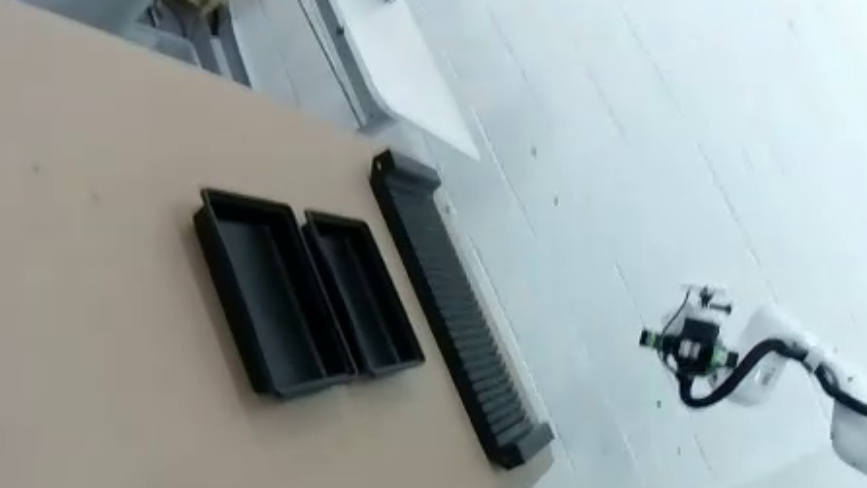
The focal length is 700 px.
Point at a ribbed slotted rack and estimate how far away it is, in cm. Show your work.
Location: (461, 329)
Endpoints: (388, 152), (526, 461)
Span in the image = √((526 − 388)² + (461 − 152)²) = 338 px
True span ≈ 47.3 cm
Distance = focal length × true span ÷ span in the image = 700 × 47.3 ÷ 338 = 98.0 cm
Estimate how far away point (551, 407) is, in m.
2.148
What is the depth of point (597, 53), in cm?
212.9
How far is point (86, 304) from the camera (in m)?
0.422
